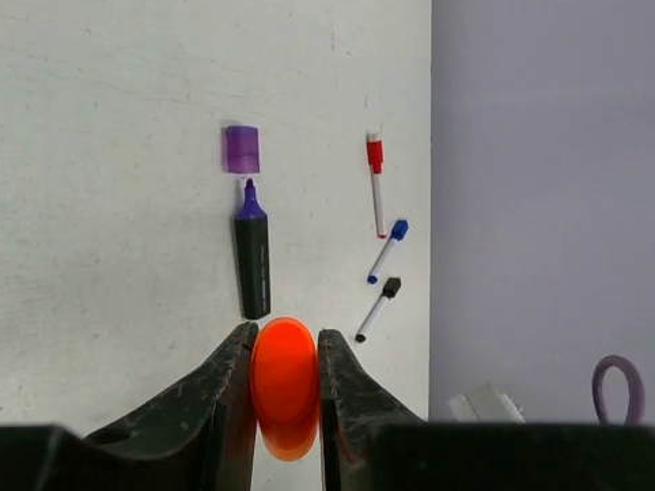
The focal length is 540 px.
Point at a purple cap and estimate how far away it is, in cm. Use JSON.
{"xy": [242, 138], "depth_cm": 35.5}
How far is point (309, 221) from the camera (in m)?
0.46
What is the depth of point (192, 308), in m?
0.34
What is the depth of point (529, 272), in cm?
71.8
